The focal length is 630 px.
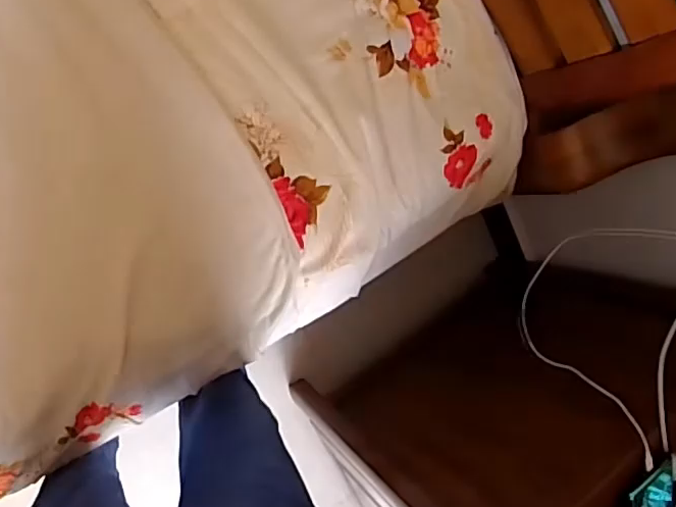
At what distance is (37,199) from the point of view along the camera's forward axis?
62.2 centimetres

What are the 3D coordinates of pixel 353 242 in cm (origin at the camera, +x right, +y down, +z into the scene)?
(1.9, -1.4, 78.3)

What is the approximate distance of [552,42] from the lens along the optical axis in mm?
732

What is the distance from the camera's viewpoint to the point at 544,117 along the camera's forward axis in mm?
863

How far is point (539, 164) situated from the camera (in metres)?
0.929

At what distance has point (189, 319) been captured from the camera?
69.8cm

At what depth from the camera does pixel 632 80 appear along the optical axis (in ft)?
2.251

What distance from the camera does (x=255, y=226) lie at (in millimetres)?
714

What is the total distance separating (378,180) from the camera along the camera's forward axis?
77.4 cm

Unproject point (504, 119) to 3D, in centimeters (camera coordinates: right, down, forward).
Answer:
(23.9, -18.1, 83.9)

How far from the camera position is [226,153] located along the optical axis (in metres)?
0.692
